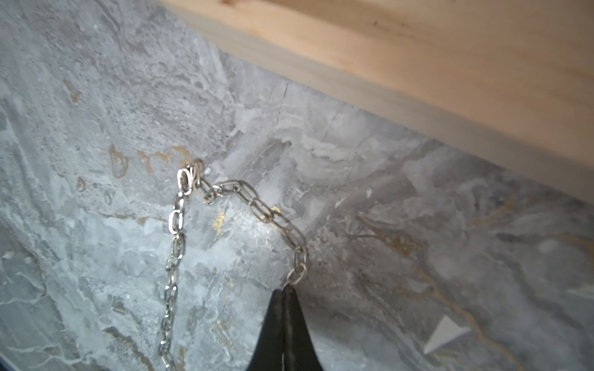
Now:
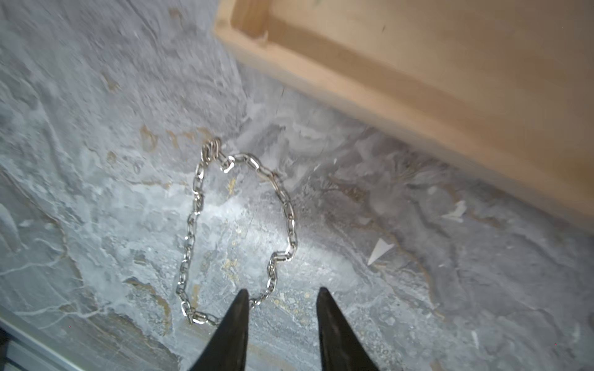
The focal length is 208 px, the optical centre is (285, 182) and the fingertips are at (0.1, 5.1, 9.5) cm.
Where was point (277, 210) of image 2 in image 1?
[281, 261]
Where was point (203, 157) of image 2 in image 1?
[181, 186]
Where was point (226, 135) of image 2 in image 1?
[209, 155]
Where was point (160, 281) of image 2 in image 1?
[141, 335]
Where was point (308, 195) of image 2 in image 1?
[328, 242]
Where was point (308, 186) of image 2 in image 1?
[327, 230]
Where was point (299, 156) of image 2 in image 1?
[312, 185]
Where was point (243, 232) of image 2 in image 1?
[237, 287]
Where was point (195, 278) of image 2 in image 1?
[181, 338]
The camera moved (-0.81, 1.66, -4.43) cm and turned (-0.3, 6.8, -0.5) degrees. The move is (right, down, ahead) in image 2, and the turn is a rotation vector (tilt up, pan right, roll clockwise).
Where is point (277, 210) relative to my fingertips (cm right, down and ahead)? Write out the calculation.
In image 1: (281, 261)
Lens distortion: small
With the camera's turn undone = (281, 261) rotated by (0.3, -6.8, 0.5) degrees = (255, 260)
Parallax in y = 260 − 210 = 50 px
Pixels from centre = 260 − 182 = 78 px
Depth = (focal length × move down − pixels from centre × move ahead) ÷ parallax = (208 × 1.66 − 78 × (-4.43)) ÷ 50 = (345.28 − (-345.54)) ÷ 50 = 690.82 ÷ 50 = 13.8 cm
Right of the camera ≈ -0.5 cm
Down from the camera ≈ 1.7 cm
Offset = (right, down, depth) − fingertips = (-0.5, 1.7, 13.8) − (0.1, 5.1, 9.5) = (-0.6, -3.4, 4.3) cm
Would the fingertips close on that exact spot? no
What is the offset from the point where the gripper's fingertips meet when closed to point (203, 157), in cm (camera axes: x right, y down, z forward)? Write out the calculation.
In image 1: (181, 186)
Lens distortion: small
With the camera's turn undone = (181, 186) rotated by (0.3, -6.8, 0.5) degrees = (148, 184)
Parallax in x = 148 − 203 = -55 px
Pixels from centre = 148 − 285 = -137 px
Depth = (focal length × move right − pixels from centre × move ahead) ÷ parallax = (208 × (-0.81) − (-137) × (-4.43)) ÷ (-55) = (-168.48 − 606.91) ÷ (-55) = -775.39 ÷ (-55) = 14.1 cm
Right of the camera = (x − centre x) × depth ÷ focal length = (203 − 285) × 14.1 ÷ 208 = -5.6 cm
Down from the camera = (y − centre y) × depth ÷ focal length = (157 − 182) × 14.1 ÷ 208 = -1.7 cm
Offset = (right, down, depth) − fingertips = (-5.6, -1.7, 14.1) − (0.1, 5.1, 9.5) = (-5.7, -6.8, 4.6) cm
Would the fingertips close on that exact spot? no
